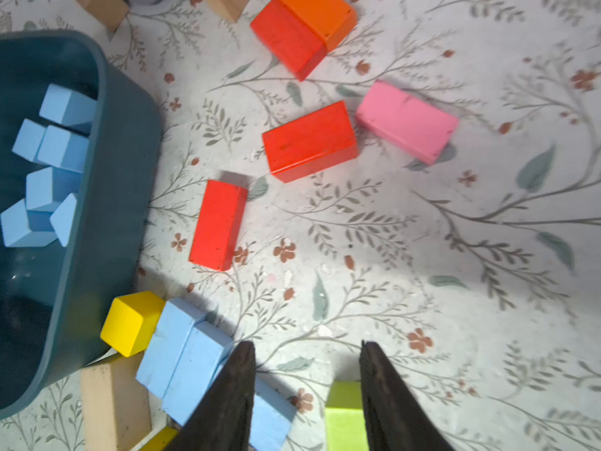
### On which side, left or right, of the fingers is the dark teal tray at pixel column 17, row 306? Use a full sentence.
Relative to the gripper, the dark teal tray at pixel column 17, row 306 is on the left.

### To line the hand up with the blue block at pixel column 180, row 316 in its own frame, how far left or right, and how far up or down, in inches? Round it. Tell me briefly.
Shift 4 inches left and 3 inches down.

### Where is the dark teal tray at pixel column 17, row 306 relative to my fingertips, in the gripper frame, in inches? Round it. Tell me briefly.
Go 11 inches left, 4 inches down and 5 inches forward.

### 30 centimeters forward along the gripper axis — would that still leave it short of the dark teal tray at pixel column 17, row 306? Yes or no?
no

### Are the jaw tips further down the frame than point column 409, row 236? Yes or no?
Yes.

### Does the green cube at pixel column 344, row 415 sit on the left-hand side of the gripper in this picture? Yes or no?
no

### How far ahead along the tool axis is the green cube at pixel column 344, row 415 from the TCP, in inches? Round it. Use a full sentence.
Moving straight along its axis, the tool tip reaches the level of the green cube at pixel column 344, row 415 after 1 inch.

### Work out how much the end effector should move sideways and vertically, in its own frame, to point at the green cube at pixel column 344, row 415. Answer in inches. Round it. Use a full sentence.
It's 1 inch right and 3 inches down in the gripper's frame.

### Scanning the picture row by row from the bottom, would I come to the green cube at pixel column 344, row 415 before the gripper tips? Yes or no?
Yes.

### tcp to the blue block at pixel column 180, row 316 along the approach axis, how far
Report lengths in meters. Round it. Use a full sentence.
Depth-wise, along the approach, the blue block at pixel column 180, row 316 lies in front of the fingers by 0.08 meters.

